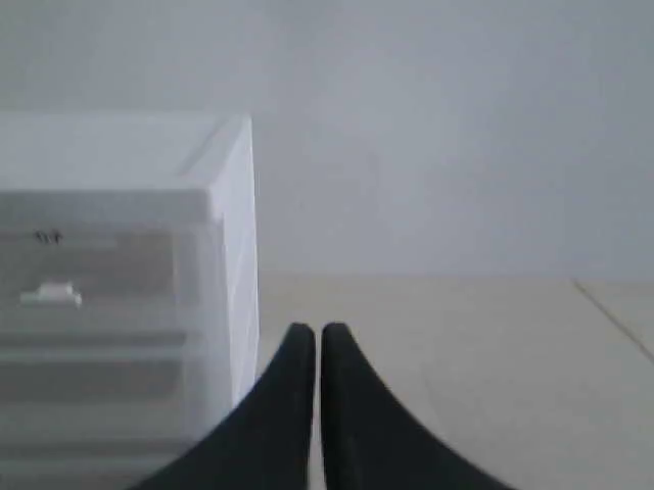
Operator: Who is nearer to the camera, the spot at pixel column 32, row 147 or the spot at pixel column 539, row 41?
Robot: the spot at pixel column 32, row 147
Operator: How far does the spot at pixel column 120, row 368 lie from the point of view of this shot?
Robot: 307 mm
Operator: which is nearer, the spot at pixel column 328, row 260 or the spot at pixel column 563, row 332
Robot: the spot at pixel column 563, row 332
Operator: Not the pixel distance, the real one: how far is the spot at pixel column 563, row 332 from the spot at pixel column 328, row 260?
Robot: 308 mm
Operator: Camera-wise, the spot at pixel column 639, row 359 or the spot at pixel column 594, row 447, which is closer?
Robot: the spot at pixel column 594, row 447
